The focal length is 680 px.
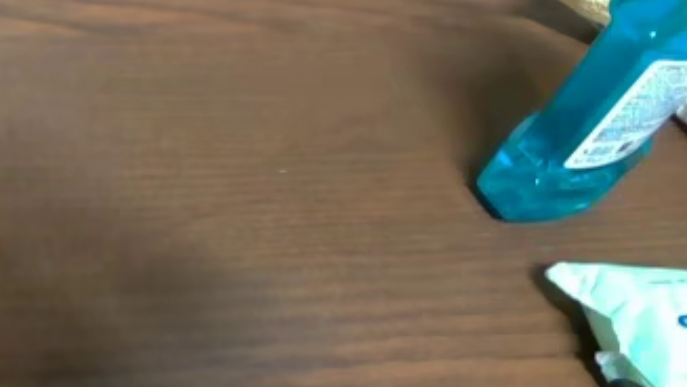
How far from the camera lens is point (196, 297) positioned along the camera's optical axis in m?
0.23

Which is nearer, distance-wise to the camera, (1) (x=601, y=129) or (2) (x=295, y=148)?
(1) (x=601, y=129)

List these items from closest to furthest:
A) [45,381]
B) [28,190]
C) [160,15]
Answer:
[45,381] → [28,190] → [160,15]

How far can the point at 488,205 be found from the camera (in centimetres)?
29.4

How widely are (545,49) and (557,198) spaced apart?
0.12 meters

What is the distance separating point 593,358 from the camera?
10.42 inches

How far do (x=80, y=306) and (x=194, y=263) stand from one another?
0.04m

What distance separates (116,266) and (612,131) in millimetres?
179

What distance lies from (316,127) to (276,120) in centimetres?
1.7

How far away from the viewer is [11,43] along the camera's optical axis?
27.1 centimetres

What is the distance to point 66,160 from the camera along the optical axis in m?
0.25

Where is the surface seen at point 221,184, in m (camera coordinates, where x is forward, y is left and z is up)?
(0.261, 0.048, 0.004)

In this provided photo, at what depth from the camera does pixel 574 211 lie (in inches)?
11.48

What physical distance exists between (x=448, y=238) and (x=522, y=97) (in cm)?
10.0

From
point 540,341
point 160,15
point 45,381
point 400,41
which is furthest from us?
point 400,41

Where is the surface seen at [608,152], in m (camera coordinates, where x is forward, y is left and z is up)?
(0.262, -0.095, 0.015)

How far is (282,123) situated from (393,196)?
2.19 inches

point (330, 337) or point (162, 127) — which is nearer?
point (330, 337)

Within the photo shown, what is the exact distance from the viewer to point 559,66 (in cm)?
36.4

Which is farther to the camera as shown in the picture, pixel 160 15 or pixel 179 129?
pixel 160 15

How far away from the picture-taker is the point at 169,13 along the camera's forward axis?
308mm

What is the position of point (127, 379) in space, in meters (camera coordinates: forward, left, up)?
(0.208, 0.068, -0.058)

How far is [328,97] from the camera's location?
0.998 feet
